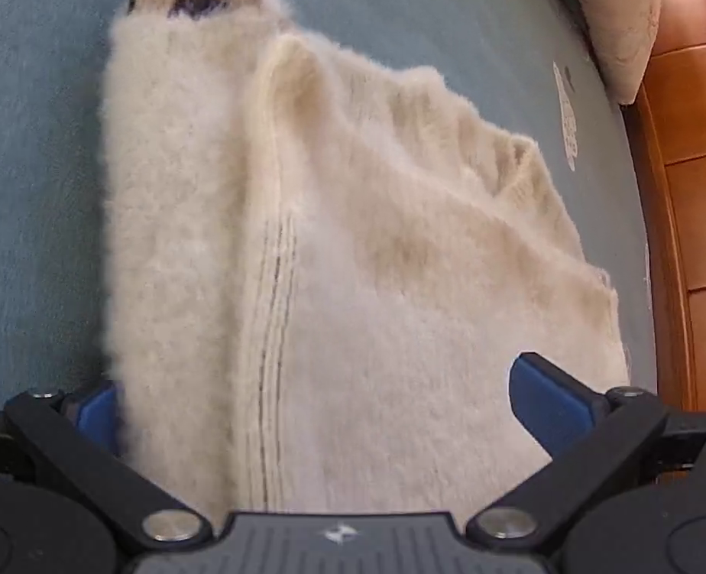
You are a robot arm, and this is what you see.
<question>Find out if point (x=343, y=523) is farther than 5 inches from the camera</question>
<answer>no</answer>
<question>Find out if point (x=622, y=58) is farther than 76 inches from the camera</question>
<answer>no</answer>
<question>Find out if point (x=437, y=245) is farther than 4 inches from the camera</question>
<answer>yes</answer>
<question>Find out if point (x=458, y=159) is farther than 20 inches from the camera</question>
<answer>no</answer>
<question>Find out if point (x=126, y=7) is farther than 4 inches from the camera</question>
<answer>yes</answer>
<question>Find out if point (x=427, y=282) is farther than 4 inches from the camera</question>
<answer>yes</answer>
